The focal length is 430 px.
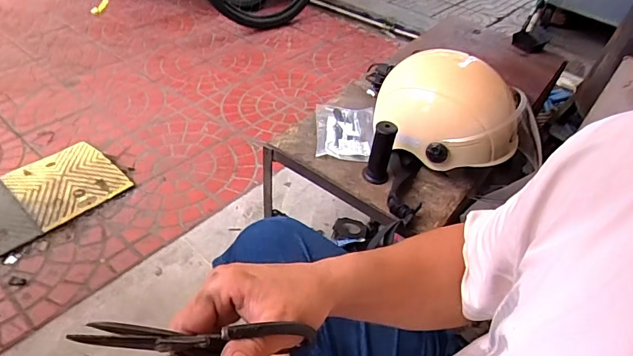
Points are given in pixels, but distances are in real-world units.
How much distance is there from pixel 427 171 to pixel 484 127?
0.125m

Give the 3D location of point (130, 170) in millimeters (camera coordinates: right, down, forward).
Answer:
(-544, -23, 1245)

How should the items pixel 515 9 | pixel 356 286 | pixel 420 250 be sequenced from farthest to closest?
pixel 515 9 > pixel 420 250 > pixel 356 286

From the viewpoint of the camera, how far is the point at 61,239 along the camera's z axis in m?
1.054

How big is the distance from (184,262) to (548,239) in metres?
0.872

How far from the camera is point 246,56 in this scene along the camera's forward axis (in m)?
1.827

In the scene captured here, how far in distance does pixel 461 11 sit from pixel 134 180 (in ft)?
6.268

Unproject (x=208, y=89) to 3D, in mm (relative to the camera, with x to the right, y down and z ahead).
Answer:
(-416, -343, 1644)

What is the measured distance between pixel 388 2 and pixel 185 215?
5.786 feet

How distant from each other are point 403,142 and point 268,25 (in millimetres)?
1592

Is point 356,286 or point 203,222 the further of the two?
point 203,222

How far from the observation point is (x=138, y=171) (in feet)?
4.057

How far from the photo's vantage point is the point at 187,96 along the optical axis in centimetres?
157.1

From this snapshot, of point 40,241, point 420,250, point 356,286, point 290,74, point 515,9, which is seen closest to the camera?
point 356,286

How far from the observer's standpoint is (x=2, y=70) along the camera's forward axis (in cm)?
167.2

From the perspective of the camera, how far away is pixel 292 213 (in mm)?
1149

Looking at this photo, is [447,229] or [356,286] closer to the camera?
[356,286]

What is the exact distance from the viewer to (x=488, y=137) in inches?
27.30

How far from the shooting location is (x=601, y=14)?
1652mm

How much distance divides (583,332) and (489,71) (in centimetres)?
64.5

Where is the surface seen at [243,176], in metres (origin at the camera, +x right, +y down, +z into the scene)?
(-0.213, -0.004, 1.240)

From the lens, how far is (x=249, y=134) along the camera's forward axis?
1404mm

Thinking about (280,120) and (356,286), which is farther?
(280,120)
